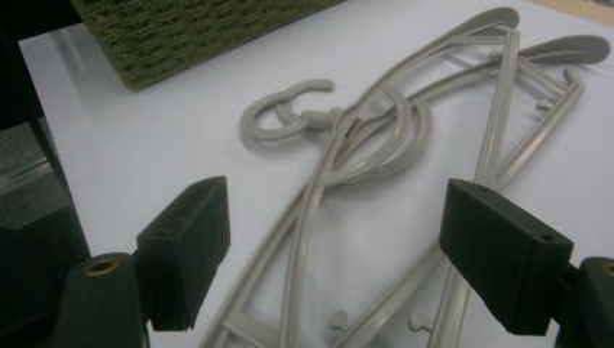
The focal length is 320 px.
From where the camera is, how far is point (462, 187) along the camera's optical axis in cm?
9.0

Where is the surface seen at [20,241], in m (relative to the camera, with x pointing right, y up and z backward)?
(-0.239, -0.057, -0.262)

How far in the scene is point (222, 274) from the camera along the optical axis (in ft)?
0.629

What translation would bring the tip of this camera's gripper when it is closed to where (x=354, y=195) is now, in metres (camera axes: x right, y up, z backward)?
(0.024, -0.008, -0.107)

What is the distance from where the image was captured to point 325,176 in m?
0.216

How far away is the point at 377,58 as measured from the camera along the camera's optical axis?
316 millimetres

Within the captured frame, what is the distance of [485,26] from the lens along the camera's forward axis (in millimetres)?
314

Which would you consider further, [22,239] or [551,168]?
[22,239]

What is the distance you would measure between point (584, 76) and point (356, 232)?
10.13 inches

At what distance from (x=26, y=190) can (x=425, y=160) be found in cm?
143.4

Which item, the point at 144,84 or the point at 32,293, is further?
the point at 144,84

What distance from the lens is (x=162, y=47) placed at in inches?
11.84

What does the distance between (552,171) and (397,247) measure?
0.126 m

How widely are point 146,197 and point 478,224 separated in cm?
22.0

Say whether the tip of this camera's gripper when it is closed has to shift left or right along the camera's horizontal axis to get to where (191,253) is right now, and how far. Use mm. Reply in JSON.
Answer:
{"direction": "left", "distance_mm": 35}

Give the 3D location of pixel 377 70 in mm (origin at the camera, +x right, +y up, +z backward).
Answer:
(68, 100, -304)

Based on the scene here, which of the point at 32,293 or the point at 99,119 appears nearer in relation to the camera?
the point at 32,293

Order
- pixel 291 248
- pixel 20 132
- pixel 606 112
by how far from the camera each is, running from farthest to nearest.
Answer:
pixel 20 132 → pixel 606 112 → pixel 291 248

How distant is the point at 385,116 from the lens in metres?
0.256

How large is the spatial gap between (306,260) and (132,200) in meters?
0.138

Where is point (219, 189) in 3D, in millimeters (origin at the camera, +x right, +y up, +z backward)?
(-25, -5, -92)

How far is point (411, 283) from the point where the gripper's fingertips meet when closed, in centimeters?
8.7

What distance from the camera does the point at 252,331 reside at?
0.523ft

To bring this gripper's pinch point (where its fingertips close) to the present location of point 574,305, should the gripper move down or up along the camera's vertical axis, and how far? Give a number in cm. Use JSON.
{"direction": "down", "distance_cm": 1.9}

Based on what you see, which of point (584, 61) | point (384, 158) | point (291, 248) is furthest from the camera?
point (584, 61)

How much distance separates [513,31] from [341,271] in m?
0.255

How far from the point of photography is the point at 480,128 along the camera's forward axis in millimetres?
249
